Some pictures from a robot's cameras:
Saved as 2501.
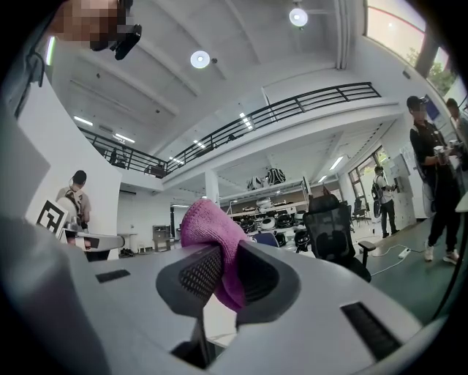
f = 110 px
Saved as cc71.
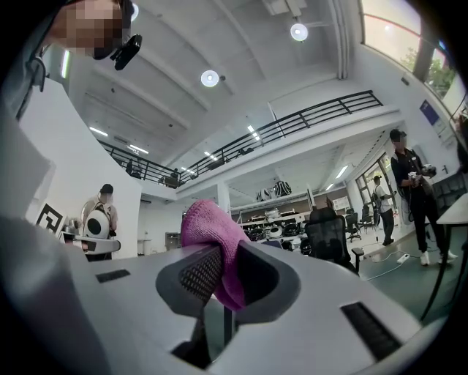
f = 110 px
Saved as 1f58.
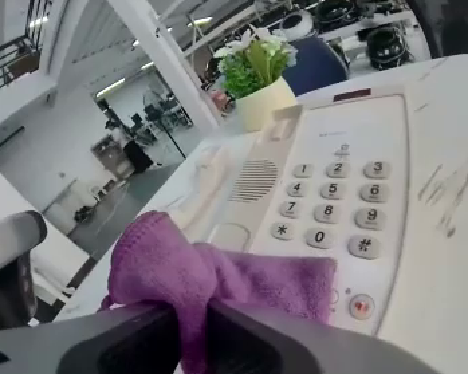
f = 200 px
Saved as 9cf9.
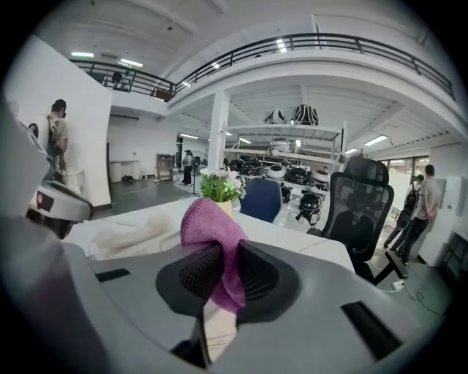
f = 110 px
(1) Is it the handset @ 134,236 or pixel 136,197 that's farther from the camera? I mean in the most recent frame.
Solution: Pixel 136,197
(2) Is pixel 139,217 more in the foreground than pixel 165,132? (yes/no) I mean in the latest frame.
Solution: Yes
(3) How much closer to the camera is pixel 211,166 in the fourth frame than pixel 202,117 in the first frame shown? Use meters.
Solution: 1.67 m
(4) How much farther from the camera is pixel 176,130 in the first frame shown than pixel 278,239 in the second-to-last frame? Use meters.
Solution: 4.45 m
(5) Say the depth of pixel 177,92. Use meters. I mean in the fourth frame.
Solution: 3.08 m
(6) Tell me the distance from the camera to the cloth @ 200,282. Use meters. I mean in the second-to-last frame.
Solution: 0.09 m
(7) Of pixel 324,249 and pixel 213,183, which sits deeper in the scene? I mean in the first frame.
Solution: Pixel 213,183
